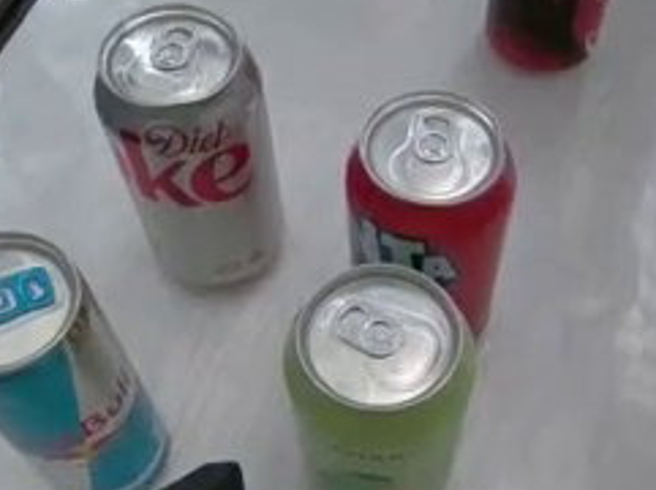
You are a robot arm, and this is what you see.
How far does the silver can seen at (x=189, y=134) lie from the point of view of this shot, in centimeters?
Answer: 34 centimeters
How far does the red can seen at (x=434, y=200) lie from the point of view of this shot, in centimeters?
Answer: 32 centimeters
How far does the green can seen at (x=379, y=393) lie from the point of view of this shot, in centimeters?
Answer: 28 centimeters
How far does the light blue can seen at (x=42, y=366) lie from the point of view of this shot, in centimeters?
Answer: 27 centimeters
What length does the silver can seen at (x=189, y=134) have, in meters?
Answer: 0.13 meters
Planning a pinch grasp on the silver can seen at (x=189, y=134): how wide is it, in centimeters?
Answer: 6 centimeters
